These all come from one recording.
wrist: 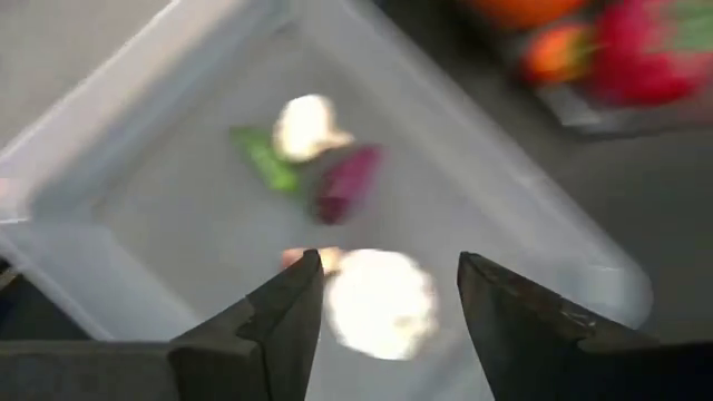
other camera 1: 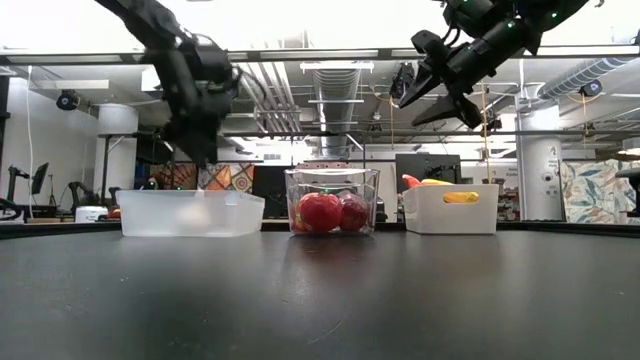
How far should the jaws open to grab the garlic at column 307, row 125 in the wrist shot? 0.042 metres
